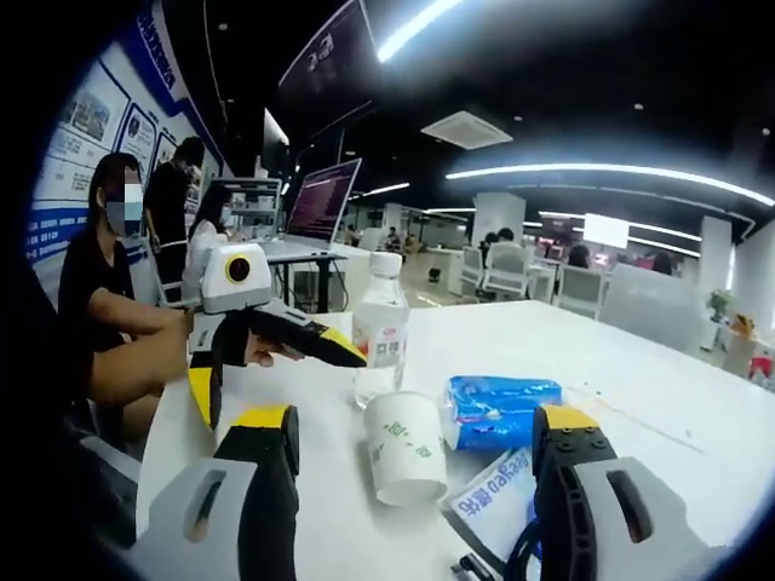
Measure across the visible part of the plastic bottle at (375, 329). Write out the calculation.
Actual span ≈ 5.3 cm
Endpoints: (352, 328), (405, 332)
Span in pixels = √((405 − 352)² + (332 − 328)²) = 53 px
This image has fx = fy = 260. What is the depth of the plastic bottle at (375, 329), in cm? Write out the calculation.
Depth = focal length × actual span / span in pixels = 260 × 5.3 / 53 = 26.0 cm
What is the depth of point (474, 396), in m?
0.232
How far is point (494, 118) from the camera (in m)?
2.453
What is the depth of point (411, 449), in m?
0.160
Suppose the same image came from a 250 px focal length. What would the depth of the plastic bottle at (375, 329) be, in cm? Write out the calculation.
Depth = focal length × actual span / span in pixels = 250 × 5.3 / 53 = 25.0 cm
